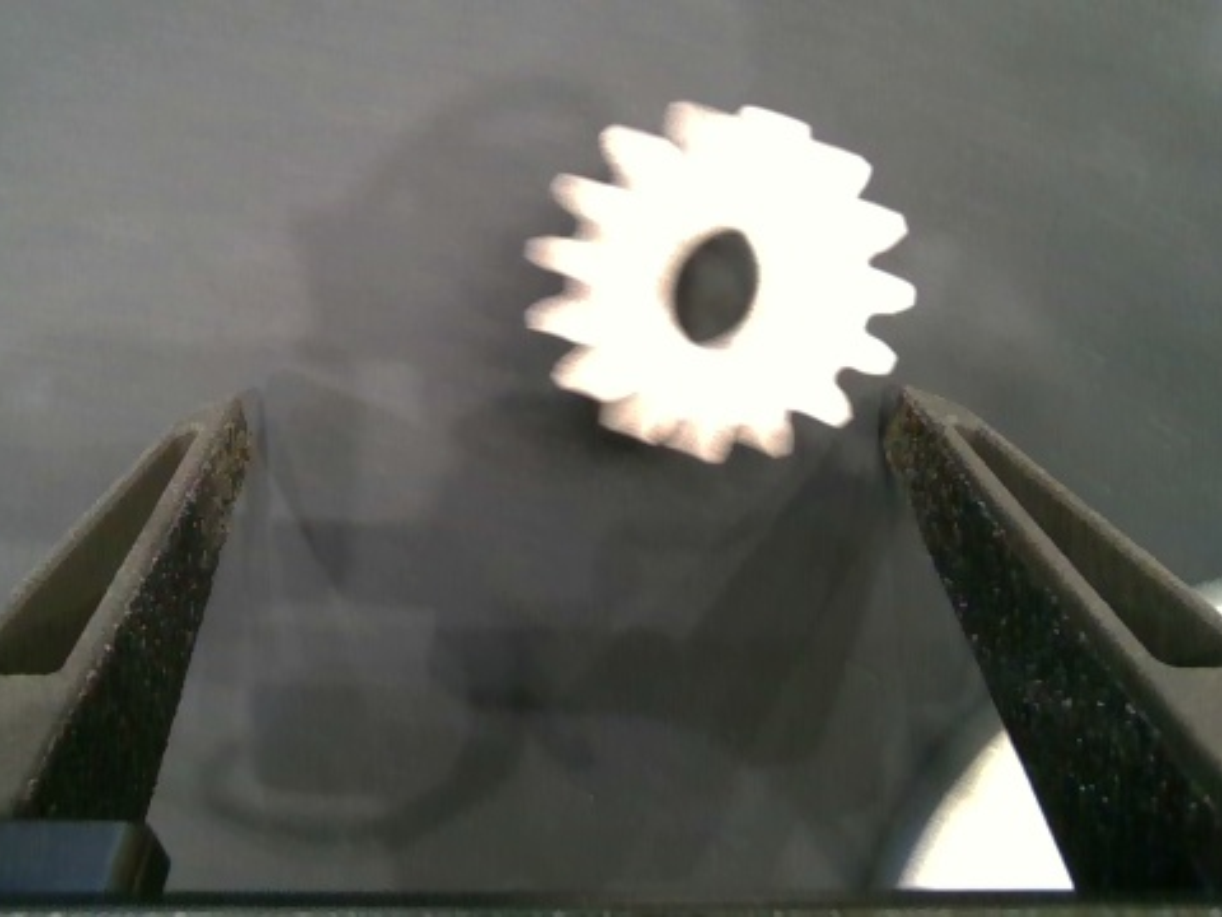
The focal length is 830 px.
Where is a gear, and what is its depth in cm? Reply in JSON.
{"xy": [742, 177], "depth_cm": 10.1}
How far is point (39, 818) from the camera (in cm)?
6.6
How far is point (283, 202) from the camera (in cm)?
12.7
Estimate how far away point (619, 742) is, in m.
0.14
